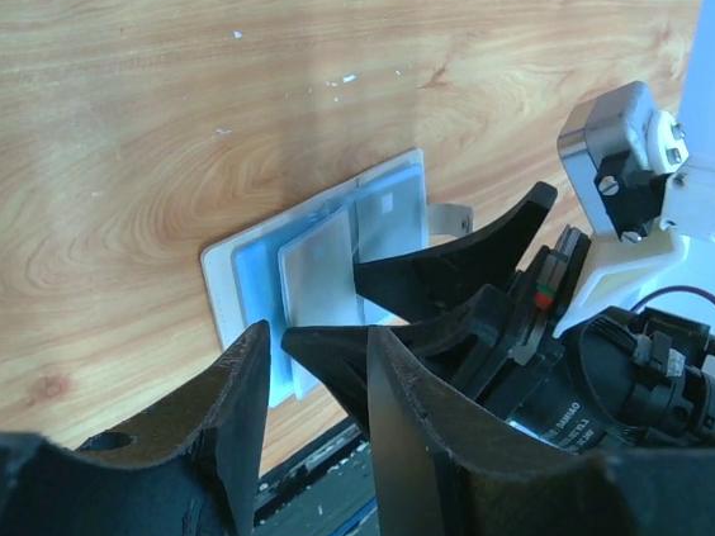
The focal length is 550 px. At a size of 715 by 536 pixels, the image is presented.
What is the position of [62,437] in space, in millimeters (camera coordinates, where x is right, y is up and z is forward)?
(-121, -70, 217)

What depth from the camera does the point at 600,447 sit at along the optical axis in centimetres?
21.3

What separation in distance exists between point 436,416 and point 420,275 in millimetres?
200

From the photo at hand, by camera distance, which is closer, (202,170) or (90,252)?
(90,252)

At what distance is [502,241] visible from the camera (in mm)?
252

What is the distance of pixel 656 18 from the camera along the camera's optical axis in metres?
0.560

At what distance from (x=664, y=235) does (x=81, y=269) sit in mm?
201

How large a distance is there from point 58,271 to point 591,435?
210 millimetres

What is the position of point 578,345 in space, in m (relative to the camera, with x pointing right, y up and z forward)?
(0.080, -0.028, 0.205)

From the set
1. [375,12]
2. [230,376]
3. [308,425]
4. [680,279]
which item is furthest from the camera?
[680,279]

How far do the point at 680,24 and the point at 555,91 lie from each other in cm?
28.5

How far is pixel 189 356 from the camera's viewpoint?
253 millimetres

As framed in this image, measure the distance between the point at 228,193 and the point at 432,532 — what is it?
0.669 feet

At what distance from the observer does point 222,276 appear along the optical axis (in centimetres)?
25.1

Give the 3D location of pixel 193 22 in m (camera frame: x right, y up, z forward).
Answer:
(-0.064, 0.096, 0.209)

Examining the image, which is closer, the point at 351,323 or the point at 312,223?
the point at 312,223

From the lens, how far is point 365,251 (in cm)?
31.5

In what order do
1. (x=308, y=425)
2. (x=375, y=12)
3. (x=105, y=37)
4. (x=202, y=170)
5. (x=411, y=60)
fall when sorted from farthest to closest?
1. (x=308, y=425)
2. (x=411, y=60)
3. (x=375, y=12)
4. (x=202, y=170)
5. (x=105, y=37)

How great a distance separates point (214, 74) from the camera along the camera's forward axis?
0.729ft

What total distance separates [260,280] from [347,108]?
0.327 ft

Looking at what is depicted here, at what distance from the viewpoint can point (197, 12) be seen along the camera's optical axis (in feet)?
0.684

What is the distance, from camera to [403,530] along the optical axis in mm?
79

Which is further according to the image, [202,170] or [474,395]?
[202,170]
